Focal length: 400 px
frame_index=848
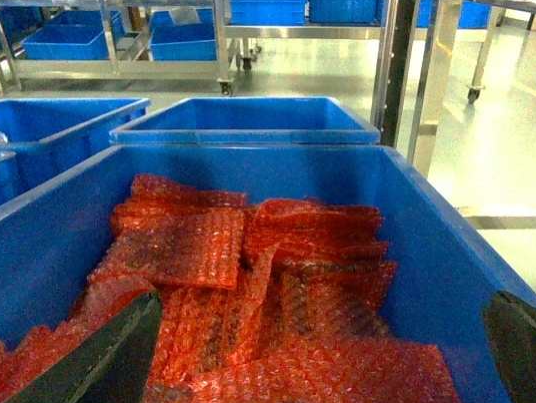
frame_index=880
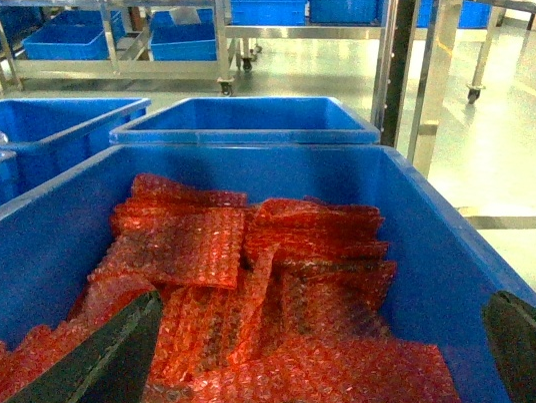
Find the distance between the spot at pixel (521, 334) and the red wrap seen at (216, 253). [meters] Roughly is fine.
0.32

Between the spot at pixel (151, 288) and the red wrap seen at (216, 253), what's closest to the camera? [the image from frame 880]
spot at pixel (151, 288)

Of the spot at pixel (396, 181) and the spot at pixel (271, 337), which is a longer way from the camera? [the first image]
spot at pixel (396, 181)

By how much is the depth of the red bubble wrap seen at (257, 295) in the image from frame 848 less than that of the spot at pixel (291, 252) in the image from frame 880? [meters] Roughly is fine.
0.07

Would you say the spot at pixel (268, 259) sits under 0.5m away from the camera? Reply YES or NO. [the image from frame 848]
YES

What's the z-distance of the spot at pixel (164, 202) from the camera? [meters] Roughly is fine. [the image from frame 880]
0.47

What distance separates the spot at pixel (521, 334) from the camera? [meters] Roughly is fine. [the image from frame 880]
0.08

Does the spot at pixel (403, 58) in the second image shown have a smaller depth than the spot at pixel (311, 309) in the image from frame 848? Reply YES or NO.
NO

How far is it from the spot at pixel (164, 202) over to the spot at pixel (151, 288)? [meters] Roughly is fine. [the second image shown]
0.17

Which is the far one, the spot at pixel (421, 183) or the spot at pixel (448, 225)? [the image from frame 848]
spot at pixel (421, 183)

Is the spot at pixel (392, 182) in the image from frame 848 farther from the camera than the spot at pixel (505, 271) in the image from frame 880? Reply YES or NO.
YES

